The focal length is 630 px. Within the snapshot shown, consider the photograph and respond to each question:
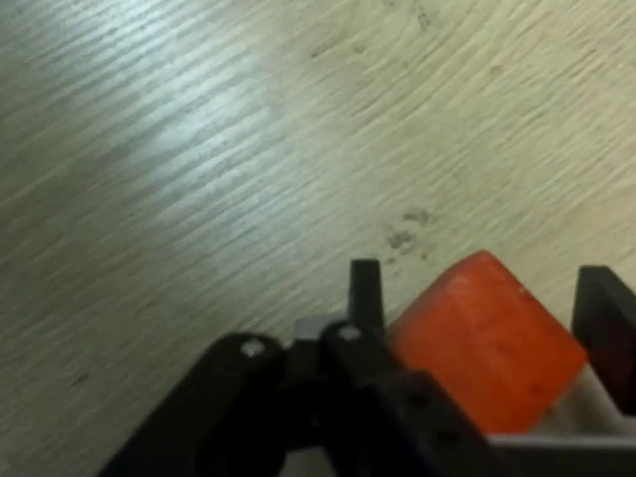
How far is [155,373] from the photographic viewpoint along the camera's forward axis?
0.688 ft

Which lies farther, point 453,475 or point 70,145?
point 70,145

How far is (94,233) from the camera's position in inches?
8.40

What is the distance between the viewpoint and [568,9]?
0.235m

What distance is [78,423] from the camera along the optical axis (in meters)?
0.207

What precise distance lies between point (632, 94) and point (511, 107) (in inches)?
1.86

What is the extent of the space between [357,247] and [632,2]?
0.470 feet

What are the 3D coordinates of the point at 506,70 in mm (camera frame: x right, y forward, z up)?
(70, 231, 62)

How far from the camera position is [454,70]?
0.753 ft

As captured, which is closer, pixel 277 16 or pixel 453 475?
pixel 453 475

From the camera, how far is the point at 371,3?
23.1 centimetres

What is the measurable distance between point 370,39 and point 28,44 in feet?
0.384

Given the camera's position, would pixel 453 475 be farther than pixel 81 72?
No

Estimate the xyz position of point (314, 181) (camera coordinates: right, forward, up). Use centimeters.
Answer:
(-0.1, 22.1, 2.0)

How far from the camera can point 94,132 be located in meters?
0.217

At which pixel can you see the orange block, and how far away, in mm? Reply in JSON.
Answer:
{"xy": [494, 351], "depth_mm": 152}

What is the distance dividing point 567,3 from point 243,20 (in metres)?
0.122

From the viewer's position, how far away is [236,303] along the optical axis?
0.214m
